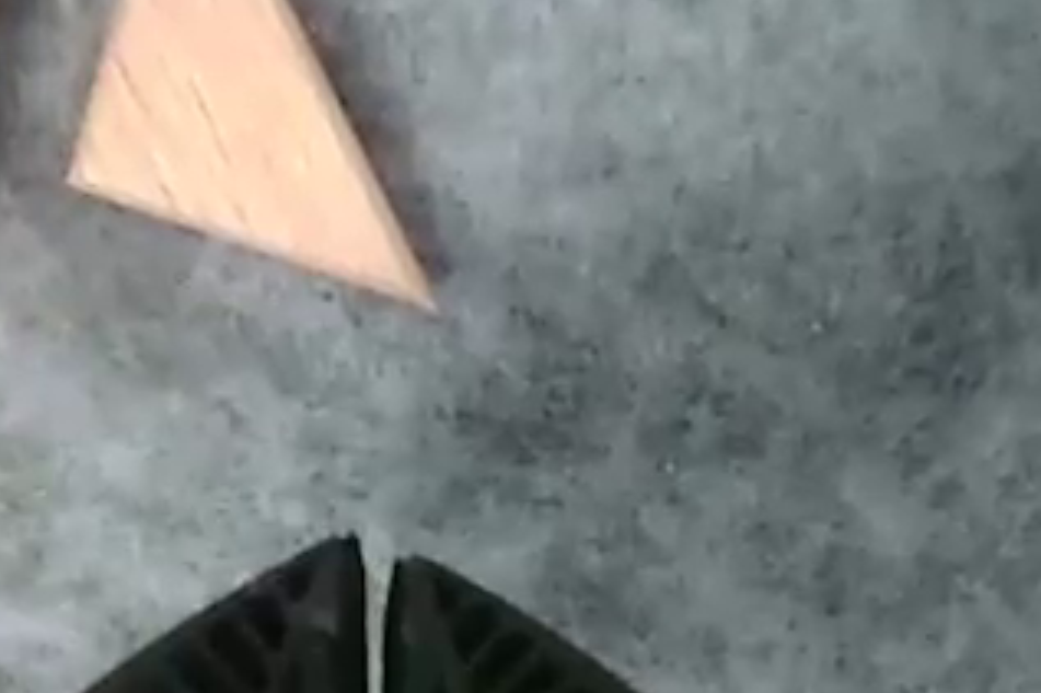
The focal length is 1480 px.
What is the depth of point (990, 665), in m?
0.147
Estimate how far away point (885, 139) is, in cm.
13.9
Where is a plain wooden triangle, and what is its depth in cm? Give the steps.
Pixel: (228, 90)
Opposite edges: (69, 172), (313, 51)
Size in the image = sqrt((313 - 69)^2 + (172 - 51)^2) = 272 px
True size: about 2.4 cm
Distance from the camera = focal length * true size / size in the image = 1480 * 2.4 / 272 = 13.1 cm
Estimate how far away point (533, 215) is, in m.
0.139
